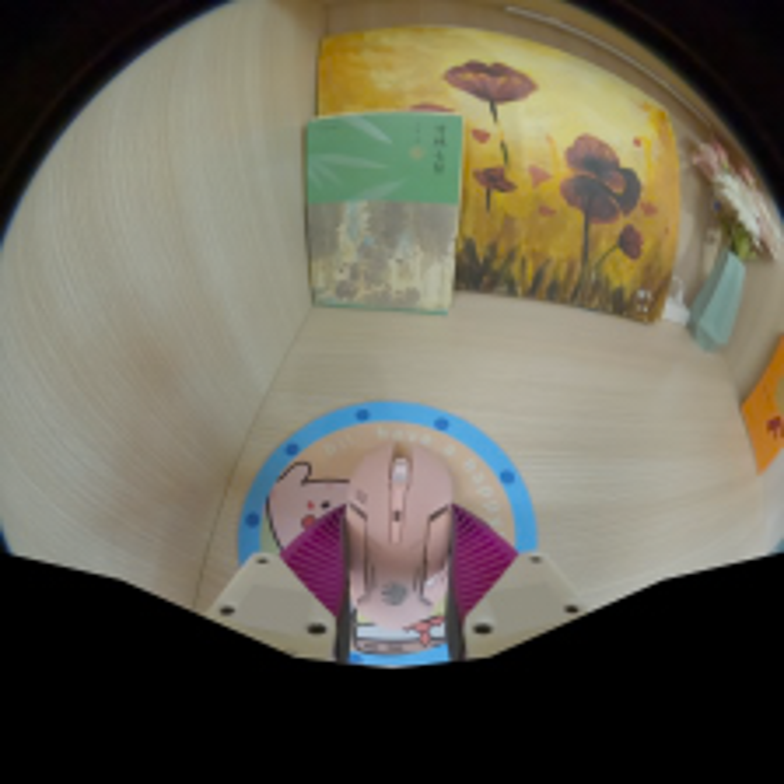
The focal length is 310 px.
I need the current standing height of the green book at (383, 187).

About 8.2 inches.

